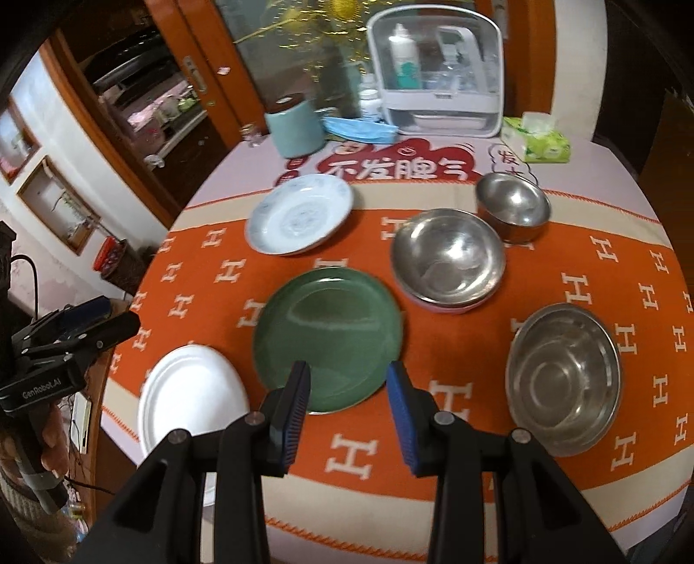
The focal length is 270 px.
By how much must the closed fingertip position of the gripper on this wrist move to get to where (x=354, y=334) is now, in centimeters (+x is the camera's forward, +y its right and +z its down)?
(16.8, 0.6, 0.4)

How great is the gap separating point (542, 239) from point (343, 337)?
0.31 metres

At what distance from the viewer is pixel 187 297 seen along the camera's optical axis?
40.2 centimetres

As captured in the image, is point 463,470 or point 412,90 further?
point 412,90

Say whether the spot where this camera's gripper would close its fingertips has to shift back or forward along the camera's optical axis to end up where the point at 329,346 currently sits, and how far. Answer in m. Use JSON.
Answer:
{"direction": "forward", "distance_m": 0.170}

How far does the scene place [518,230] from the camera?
261mm

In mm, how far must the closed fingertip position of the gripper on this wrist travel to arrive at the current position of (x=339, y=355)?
164

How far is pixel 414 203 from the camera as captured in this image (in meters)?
0.38

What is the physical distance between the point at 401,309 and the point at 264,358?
0.565ft

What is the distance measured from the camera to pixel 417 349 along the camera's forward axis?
0.913 ft

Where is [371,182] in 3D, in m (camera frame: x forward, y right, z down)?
(0.427, 0.040, -0.200)

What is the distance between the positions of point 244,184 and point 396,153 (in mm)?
341

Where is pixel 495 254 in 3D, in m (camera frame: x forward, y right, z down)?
(0.237, 0.149, -0.044)

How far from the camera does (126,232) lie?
3.891 feet

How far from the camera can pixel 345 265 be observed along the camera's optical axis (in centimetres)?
35.3

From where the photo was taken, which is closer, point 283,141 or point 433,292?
point 433,292

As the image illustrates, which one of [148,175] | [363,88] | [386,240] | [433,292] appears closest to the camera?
[433,292]

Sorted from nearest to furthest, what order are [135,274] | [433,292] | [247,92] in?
1. [433,292]
2. [247,92]
3. [135,274]

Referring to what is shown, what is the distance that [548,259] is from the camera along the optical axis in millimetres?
284

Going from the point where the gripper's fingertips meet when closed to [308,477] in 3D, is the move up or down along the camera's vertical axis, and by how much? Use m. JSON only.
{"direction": "down", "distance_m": 0.154}

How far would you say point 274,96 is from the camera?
0.57 meters

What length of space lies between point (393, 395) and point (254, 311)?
0.29m

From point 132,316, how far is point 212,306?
246 millimetres

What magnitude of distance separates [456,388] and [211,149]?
1.82 meters

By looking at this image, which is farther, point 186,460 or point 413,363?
point 413,363

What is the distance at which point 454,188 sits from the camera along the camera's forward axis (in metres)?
0.38

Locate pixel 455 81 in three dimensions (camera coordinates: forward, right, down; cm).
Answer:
(35.1, 20.6, -41.8)
